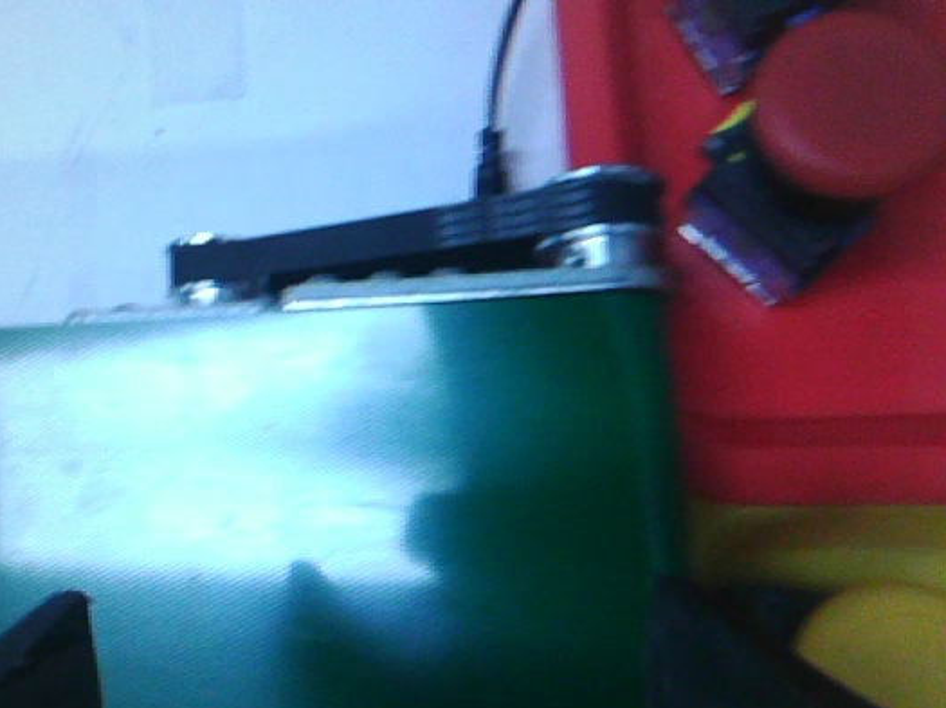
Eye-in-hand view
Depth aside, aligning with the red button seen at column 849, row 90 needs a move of 88 mm to the right and 68 mm up.
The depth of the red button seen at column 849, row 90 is 171 mm.
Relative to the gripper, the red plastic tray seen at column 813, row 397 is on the right.
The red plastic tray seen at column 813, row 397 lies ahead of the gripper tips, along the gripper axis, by 123 mm.
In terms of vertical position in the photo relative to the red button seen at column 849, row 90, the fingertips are further down.
